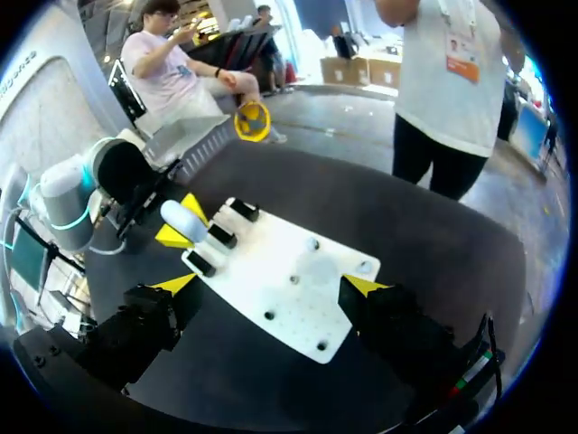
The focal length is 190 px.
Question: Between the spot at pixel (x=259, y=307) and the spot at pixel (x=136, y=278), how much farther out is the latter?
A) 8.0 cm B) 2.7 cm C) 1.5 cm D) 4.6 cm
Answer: A

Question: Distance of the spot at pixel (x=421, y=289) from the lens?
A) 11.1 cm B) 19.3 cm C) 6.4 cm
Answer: B

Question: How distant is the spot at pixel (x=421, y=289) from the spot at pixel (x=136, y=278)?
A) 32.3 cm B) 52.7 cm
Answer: B

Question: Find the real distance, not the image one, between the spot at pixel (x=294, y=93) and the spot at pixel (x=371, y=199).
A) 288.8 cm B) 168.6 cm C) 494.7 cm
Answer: A

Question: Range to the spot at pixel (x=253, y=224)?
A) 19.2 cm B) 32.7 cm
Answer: B

